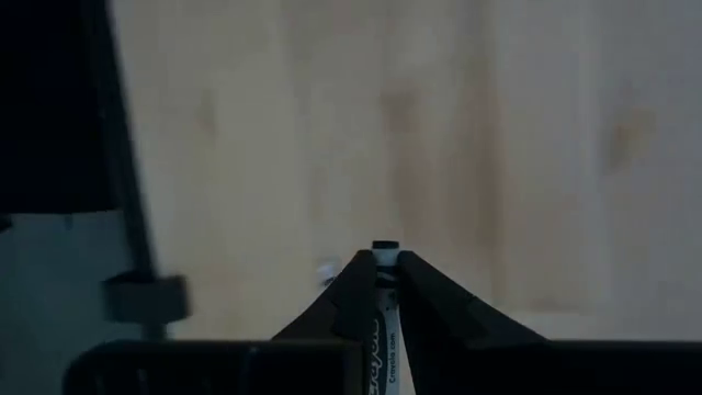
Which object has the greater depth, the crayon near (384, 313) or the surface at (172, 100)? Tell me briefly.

Looks like the surface at (172, 100).

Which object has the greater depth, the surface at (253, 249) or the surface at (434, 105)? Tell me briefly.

Looks like the surface at (253, 249).

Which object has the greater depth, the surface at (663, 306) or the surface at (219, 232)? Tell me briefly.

Looks like the surface at (219, 232).

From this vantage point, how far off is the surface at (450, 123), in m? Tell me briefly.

Around 0.165m.

